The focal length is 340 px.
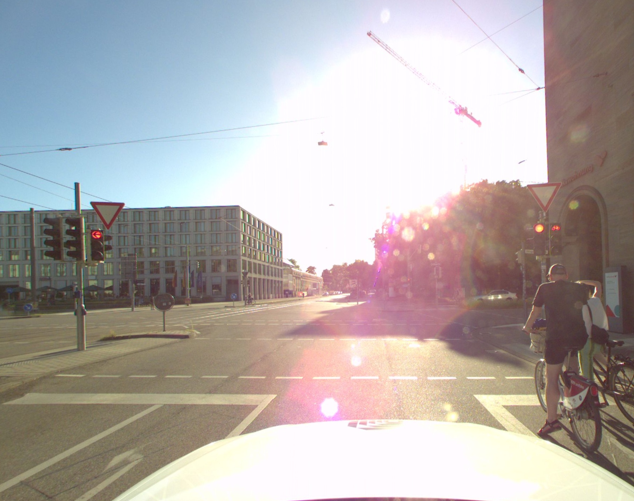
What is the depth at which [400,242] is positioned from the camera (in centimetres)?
4780

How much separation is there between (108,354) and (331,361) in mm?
5613

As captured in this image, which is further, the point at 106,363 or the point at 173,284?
the point at 173,284

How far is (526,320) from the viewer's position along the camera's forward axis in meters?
3.70

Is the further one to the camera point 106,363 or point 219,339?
point 219,339

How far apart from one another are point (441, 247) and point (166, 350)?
3712 cm

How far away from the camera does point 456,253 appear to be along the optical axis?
39134 millimetres

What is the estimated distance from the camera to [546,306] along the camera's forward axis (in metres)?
3.34

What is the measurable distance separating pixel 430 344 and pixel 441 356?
1856 millimetres

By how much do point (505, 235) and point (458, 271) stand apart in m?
7.62

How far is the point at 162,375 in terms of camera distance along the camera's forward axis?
6.85m

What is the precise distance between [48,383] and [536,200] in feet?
35.0

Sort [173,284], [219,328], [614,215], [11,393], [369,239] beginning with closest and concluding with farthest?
[11,393] < [614,215] < [219,328] < [369,239] < [173,284]

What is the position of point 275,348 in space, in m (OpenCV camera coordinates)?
(-1.11, 2.68, 9.47)

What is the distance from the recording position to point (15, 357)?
9.56 m

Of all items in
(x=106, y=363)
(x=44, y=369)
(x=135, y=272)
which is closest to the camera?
(x=44, y=369)

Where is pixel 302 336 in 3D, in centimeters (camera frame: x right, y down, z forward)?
(-45, 300, 1195)

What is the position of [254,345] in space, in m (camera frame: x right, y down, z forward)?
(-1.78, 2.81, 10.30)

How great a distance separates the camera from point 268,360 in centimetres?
772

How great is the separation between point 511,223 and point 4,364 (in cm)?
4481

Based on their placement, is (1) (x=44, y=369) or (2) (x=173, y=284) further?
(2) (x=173, y=284)

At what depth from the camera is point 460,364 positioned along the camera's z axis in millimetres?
6726

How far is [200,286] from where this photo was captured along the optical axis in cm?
8142
